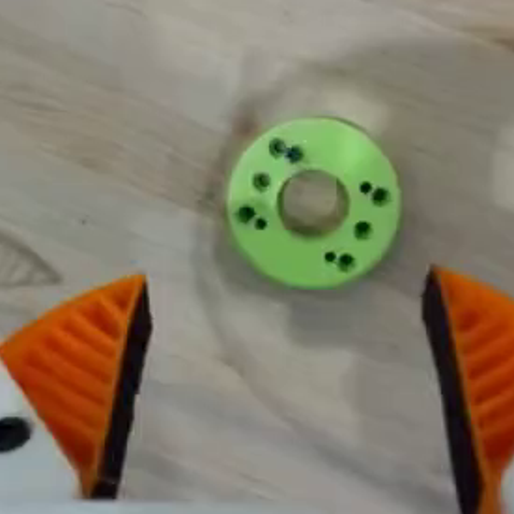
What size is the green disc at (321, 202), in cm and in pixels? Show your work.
Physical span ≈ 8.9 cm
Endpoints: (227, 202), (400, 202)
Apparent span = 400 - 227 = 173 px
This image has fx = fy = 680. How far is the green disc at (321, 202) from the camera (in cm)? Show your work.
Depth = focal length · physical span / apparent span = 680 · 8.9 / 173 = 35.0 cm
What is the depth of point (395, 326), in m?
0.380
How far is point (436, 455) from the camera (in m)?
0.394
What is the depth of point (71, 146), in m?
0.375
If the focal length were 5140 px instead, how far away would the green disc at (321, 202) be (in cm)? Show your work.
Depth = focal length · physical span / apparent span = 5140 · 8.9 / 173 = 264.4 cm
